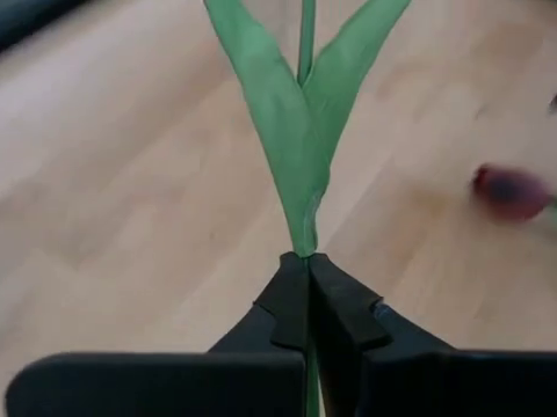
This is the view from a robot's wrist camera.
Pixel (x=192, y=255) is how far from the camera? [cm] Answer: about 22.7 cm
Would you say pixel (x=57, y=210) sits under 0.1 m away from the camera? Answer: no
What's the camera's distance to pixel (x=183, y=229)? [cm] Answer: about 23.5 cm
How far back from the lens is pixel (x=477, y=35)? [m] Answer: about 0.346 m
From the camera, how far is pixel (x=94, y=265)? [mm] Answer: about 220 mm
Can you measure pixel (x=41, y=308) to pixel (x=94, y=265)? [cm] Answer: about 3.6 cm
